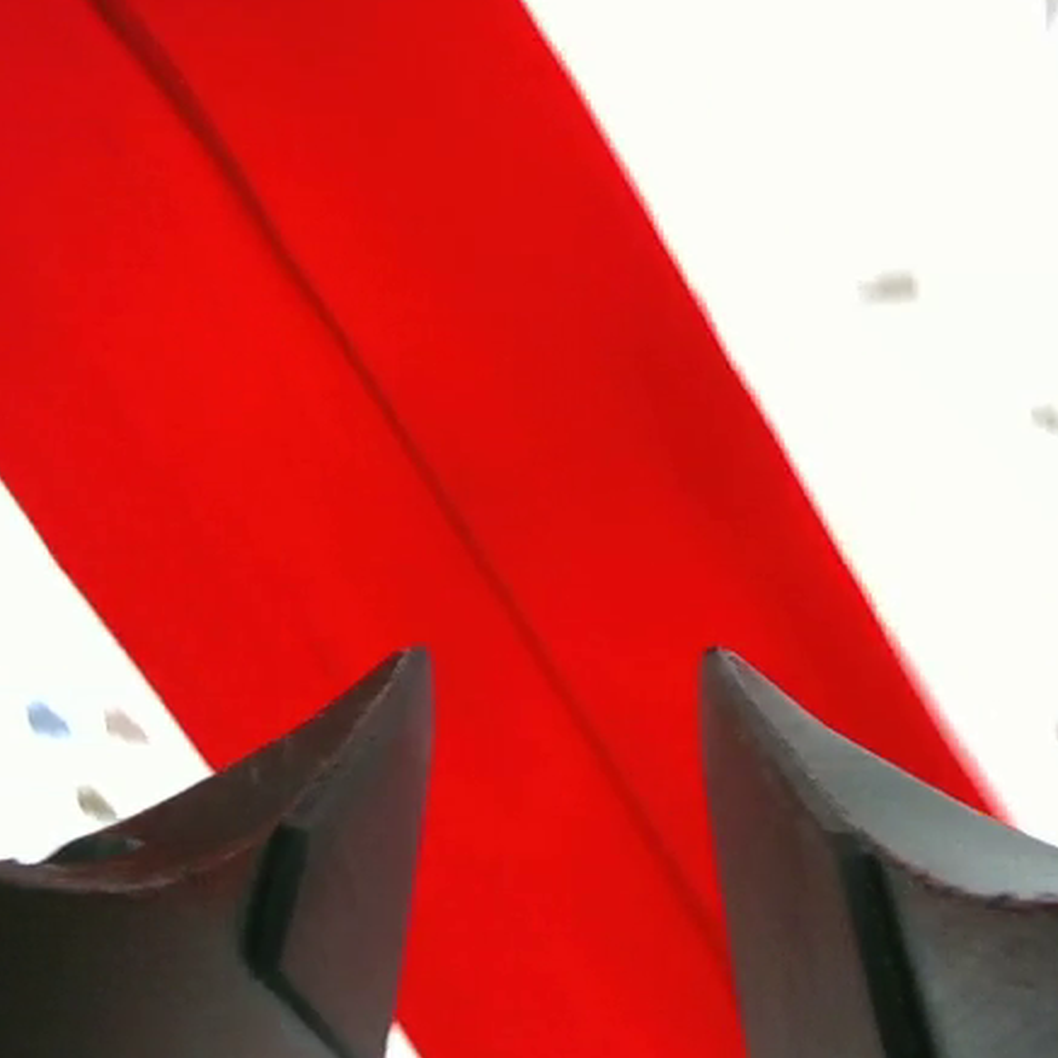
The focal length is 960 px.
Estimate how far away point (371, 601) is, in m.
0.285
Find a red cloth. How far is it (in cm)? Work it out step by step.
Position in the image: (335, 361)
Edges: (129, 647), (664, 252)
Apparent size = sqrt((664 - 129)^2 + (647 - 252)^2) = 665 px
Real size: about 20.0 cm
Distance = focal length * real size / apparent size = 960 * 20.0 / 665 = 28.9 cm
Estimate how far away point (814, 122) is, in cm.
24.5
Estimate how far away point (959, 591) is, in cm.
27.0
